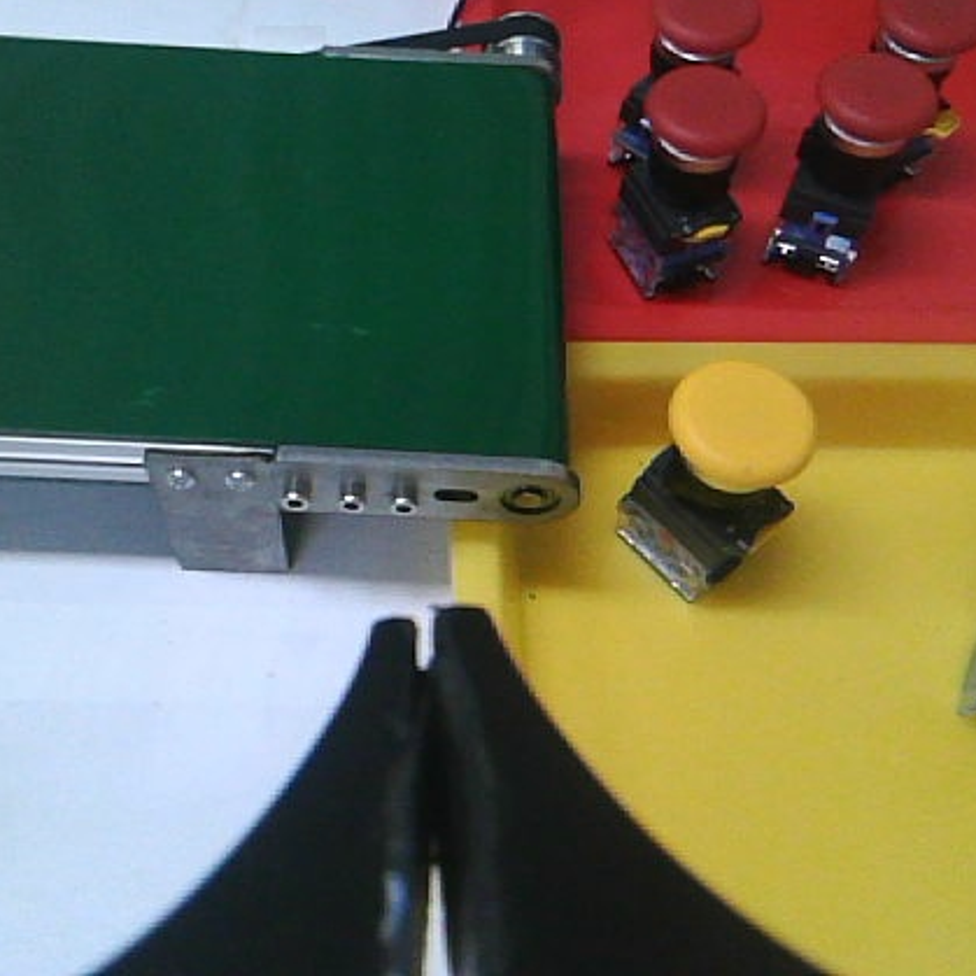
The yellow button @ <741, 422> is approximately 3.6 centimetres in width.
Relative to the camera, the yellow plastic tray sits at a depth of 32.9 centimetres.
